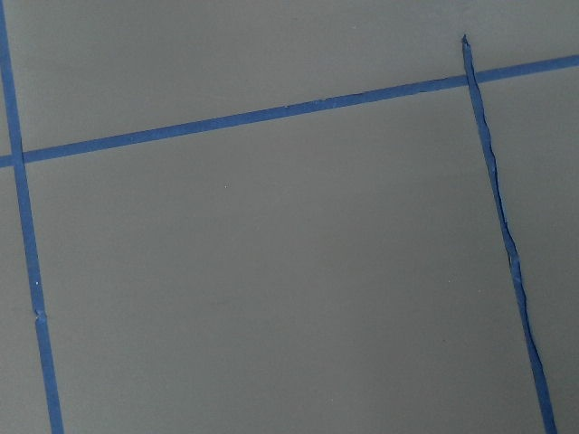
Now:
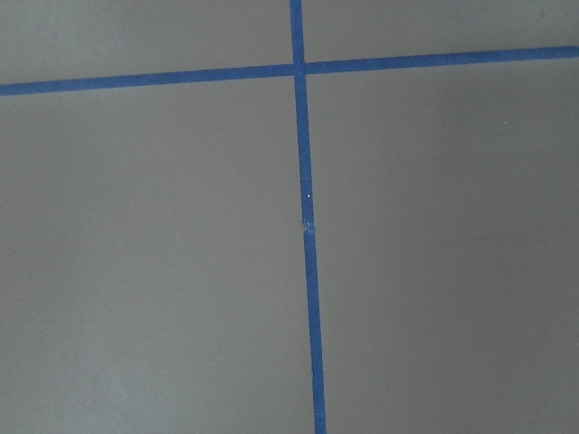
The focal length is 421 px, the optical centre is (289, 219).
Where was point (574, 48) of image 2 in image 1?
[282, 110]
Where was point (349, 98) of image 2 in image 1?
[70, 180]
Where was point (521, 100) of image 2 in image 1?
[238, 164]
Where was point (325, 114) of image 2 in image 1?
[47, 199]
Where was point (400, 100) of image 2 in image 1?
[120, 178]
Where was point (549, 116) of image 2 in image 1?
[267, 176]
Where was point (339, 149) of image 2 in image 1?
[64, 232]
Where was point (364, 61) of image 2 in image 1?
[81, 144]
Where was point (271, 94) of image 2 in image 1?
out of view
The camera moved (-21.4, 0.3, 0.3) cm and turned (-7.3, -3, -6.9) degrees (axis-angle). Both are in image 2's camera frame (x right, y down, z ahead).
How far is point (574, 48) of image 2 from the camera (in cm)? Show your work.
Same point in image 1: (282, 110)
Lens distortion: small
Corrected for the turn = (282, 110) rotated by (7.3, 3, 6.9) degrees = (321, 52)
Parallax in x = 321 - 574 = -253 px
Pixels from centre = 321 - 289 = 32 px
Depth = (focal length · move right - pixels from centre · move ahead) / parallax = (421 · (-21.4) - 32 · 0.3) / (-253) = (-9009.4 - 9.6) / (-253) = -9019 / (-253) = 35.6 cm
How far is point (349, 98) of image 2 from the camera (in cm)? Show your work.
Same point in image 1: (70, 180)
Lens distortion: small
Corrected for the turn = (70, 180) rotated by (7.3, 3, 6.9) degrees = (102, 102)
Parallax in x = 102 - 349 = -247 px
Pixels from centre = 102 - 289 = -187 px
Depth = (focal length · move right - pixels from centre · move ahead) / parallax = (421 · (-21.4) - (-187) · 0.3) / (-247) = (-9009.4 - (-56.1)) / (-247) = -8953.3 / (-247) = 36.2 cm
